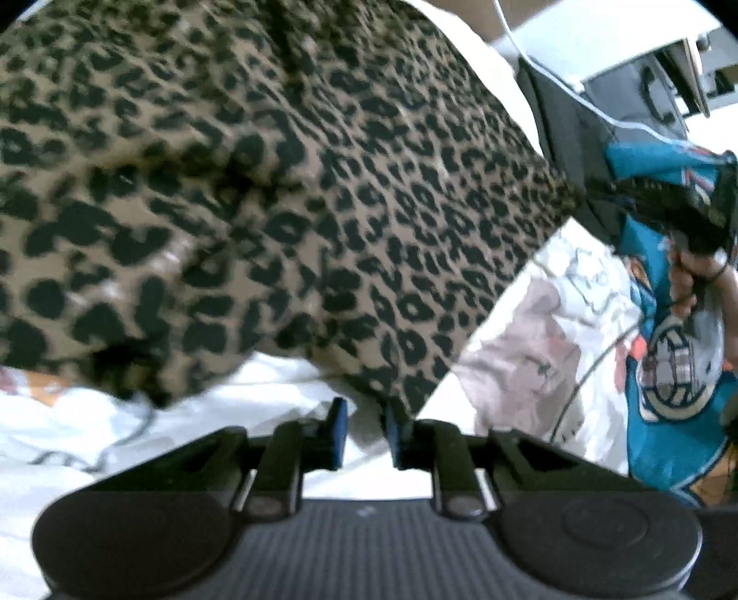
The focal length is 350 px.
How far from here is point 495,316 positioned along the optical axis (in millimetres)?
293

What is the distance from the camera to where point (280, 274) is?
170 millimetres

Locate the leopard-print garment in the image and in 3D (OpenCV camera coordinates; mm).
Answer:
[286, 194], at (-45, -73, 178)

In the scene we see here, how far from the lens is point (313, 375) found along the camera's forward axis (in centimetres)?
19.8

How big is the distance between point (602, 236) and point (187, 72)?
60.6 centimetres

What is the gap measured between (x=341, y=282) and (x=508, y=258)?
0.190 metres

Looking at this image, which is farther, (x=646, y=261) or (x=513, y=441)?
(x=646, y=261)

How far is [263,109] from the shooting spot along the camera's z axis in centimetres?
16.5

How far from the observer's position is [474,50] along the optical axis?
1.182 feet

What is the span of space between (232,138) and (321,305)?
0.106m

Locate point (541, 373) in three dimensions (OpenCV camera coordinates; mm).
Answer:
(184, 53, 320)

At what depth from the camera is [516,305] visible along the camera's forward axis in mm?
313

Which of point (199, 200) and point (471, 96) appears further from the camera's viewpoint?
point (471, 96)

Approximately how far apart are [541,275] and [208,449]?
1.196ft

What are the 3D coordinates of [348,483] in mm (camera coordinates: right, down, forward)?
(-11, 103, 200)

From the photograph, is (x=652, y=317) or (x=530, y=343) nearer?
(x=530, y=343)

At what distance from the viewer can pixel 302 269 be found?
178 mm

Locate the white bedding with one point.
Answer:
(56, 416)

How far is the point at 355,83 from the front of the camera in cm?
21.8
